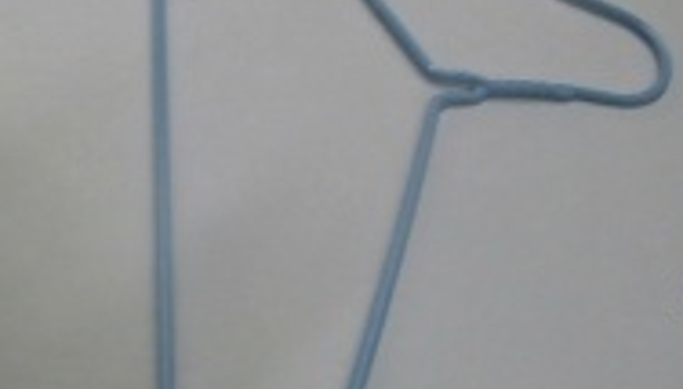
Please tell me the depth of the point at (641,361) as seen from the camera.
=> 250 millimetres
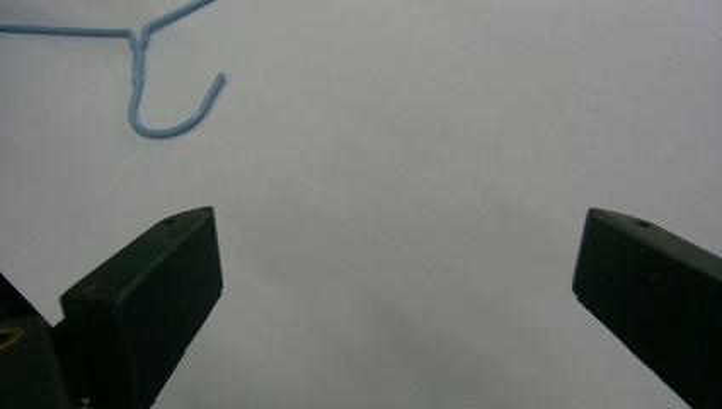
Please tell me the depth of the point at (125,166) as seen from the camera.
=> 206 millimetres
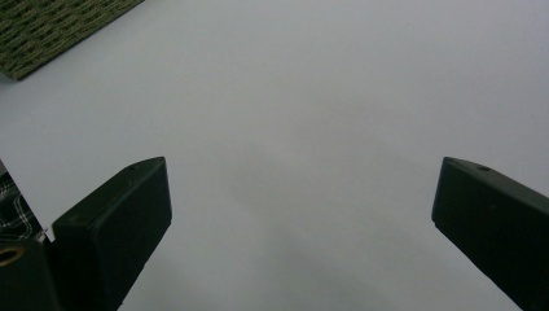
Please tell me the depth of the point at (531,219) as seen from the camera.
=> 63 millimetres
